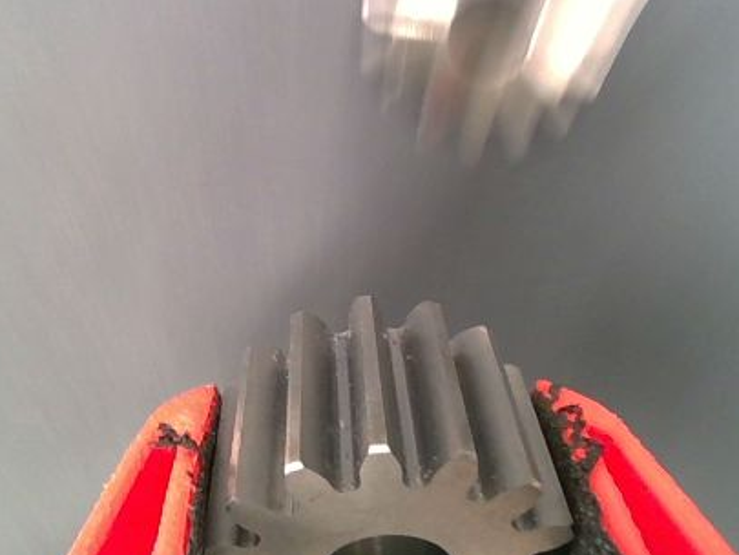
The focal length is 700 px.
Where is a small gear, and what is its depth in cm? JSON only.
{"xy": [387, 512], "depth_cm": 7.4}
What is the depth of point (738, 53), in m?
0.146
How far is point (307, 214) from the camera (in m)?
0.161
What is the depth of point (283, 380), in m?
0.087
